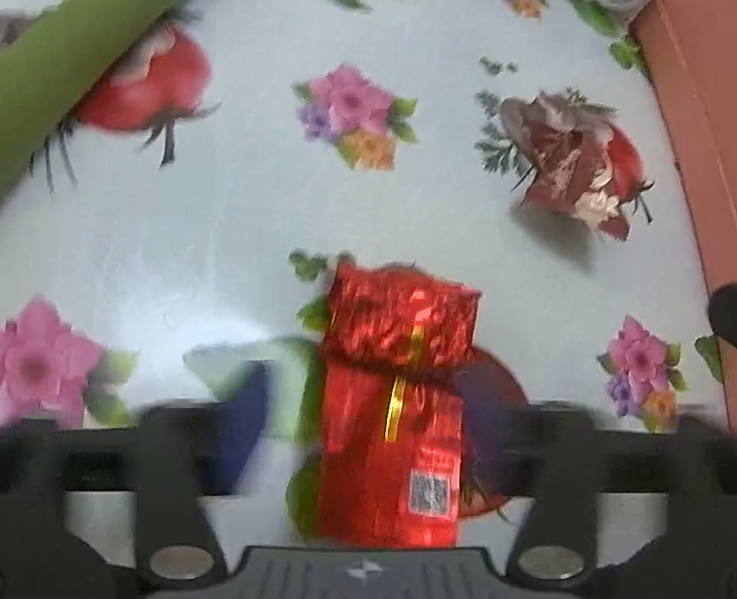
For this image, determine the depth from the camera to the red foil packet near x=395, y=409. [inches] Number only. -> 7.7
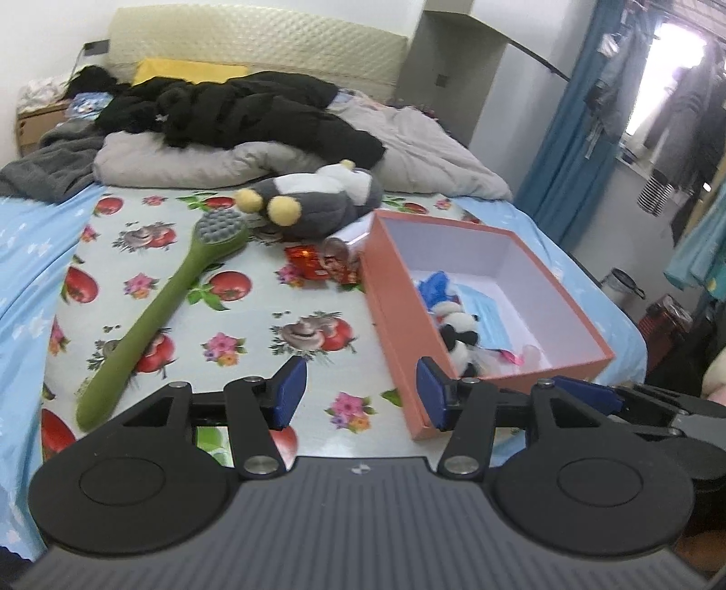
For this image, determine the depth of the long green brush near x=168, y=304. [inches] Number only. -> 16.4
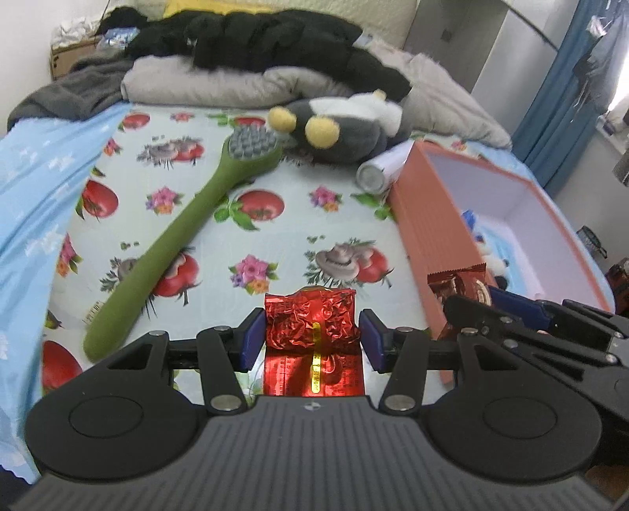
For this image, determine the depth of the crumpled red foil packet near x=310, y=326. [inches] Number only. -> 5.5
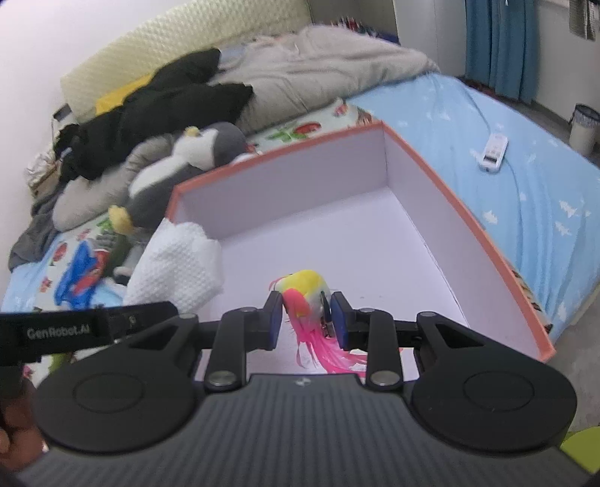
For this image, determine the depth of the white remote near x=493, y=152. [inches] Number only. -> 16.2
